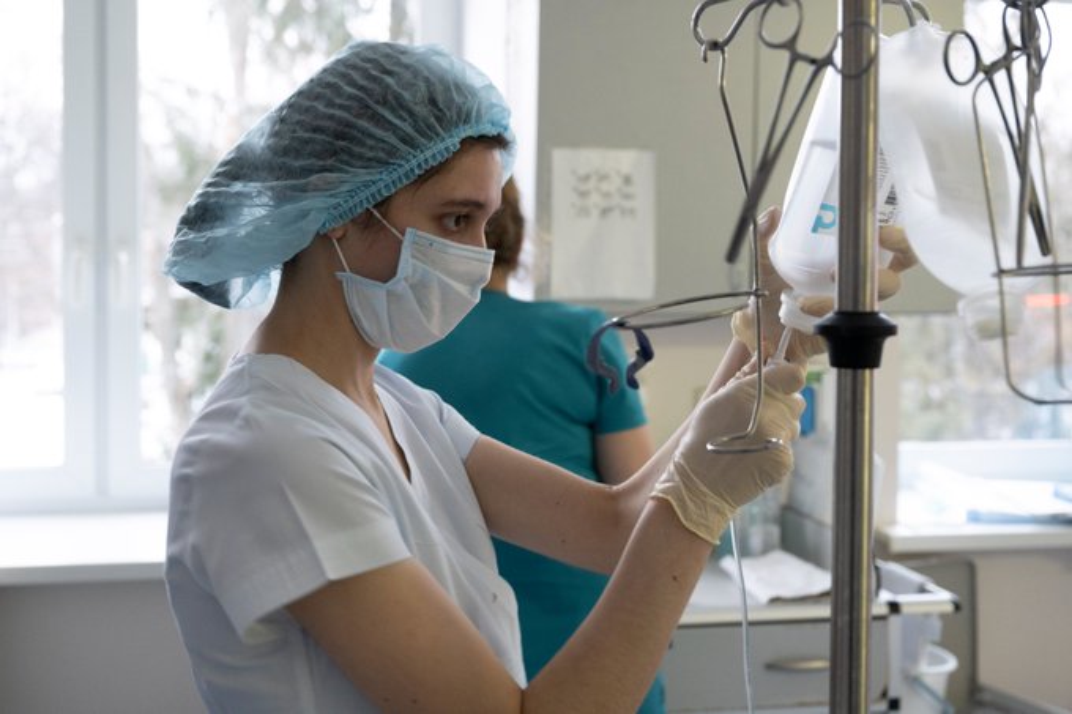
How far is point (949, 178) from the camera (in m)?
0.771
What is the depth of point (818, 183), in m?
0.914
